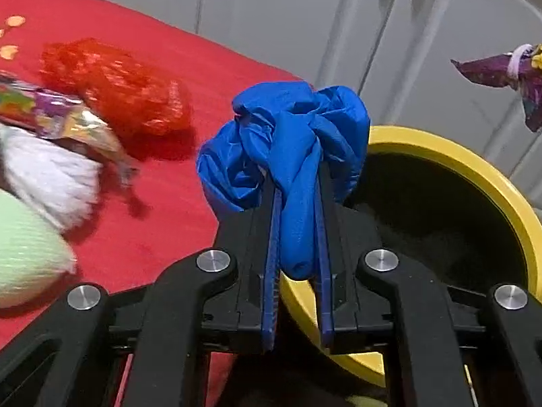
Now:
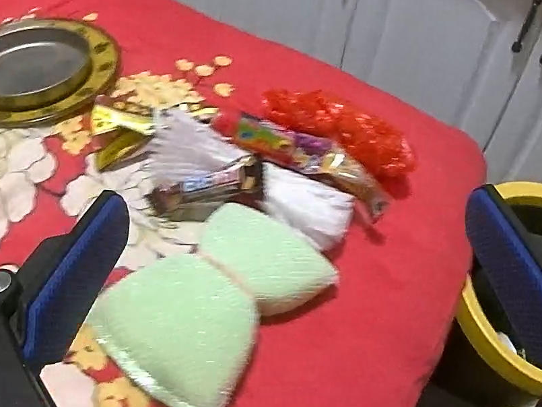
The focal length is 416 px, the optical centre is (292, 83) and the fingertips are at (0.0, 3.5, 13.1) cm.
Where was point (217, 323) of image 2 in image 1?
out of view
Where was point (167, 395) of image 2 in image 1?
out of view
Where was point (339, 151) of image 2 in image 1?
[89, 110]
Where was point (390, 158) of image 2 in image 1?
[152, 112]
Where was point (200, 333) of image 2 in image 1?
out of view
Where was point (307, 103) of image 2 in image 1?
[69, 56]
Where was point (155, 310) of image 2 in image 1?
out of view
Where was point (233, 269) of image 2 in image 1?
out of view
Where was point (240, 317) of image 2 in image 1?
out of view
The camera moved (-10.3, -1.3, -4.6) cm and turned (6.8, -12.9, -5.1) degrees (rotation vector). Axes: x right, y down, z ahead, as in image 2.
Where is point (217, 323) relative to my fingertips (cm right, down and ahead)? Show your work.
In image 1: out of view, so can't triangulate
Depth by eye: about 17.2 cm
Right of the camera: about -3.6 cm
Down from the camera: about 11.4 cm
Offset = (right, down, depth) - fingertips = (-3.6, 11.4, 17.2) - (0.0, 3.5, 13.1) = (-3.6, 7.9, 4.1) cm
Between the fingers? no
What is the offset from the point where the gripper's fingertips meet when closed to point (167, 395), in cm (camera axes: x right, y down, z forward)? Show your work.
In image 1: out of view, so can't triangulate
Depth by eye: about 14.4 cm
Right of the camera: about -5.7 cm
Down from the camera: about 14.3 cm
Offset = (right, down, depth) - fingertips = (-5.7, 14.3, 14.4) - (0.0, 3.5, 13.1) = (-5.7, 10.8, 1.3) cm
Between the fingers? no
